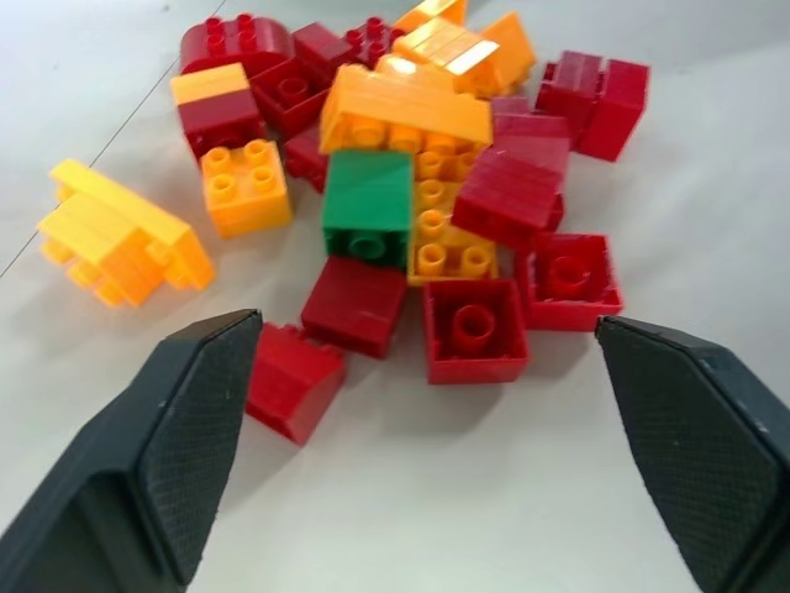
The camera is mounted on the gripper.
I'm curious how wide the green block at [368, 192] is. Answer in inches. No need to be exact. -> 1 inch
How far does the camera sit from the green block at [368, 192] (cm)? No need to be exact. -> 16 centimetres
